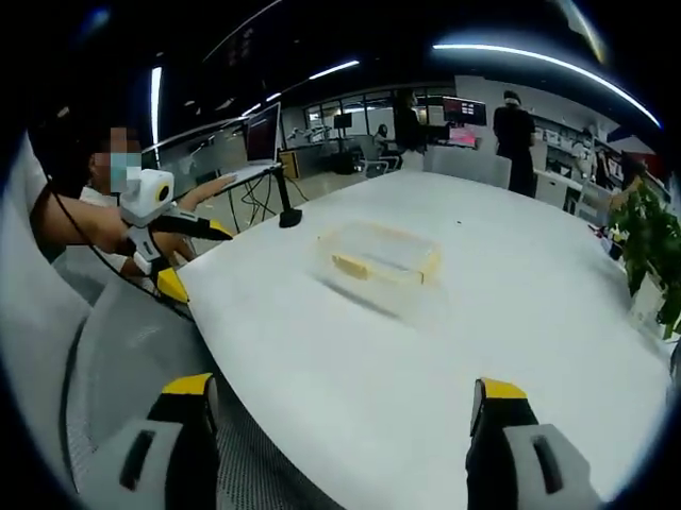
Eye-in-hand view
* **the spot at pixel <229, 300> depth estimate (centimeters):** 36.5
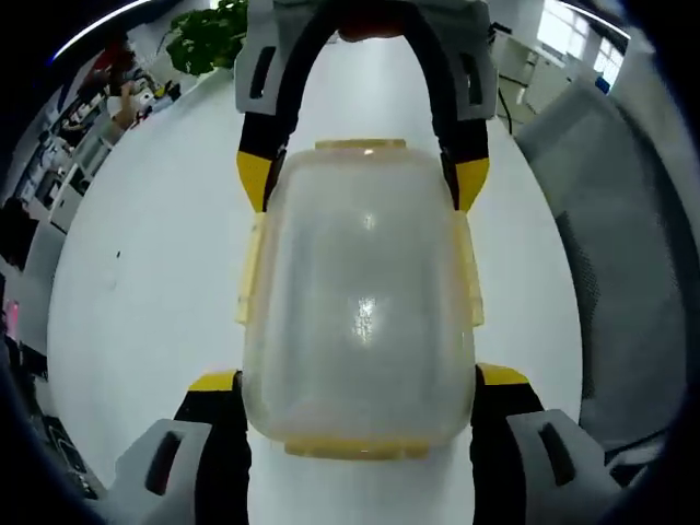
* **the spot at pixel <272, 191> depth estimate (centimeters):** 13.2
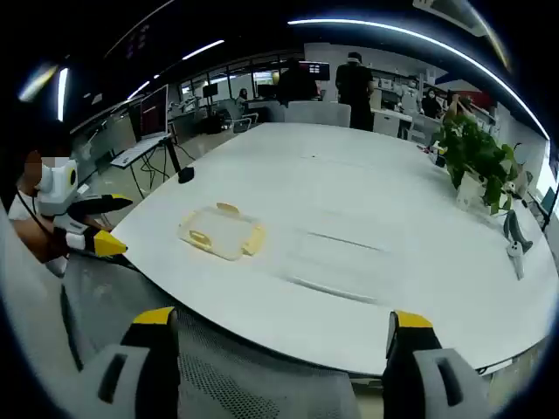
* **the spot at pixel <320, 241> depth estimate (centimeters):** 32.4
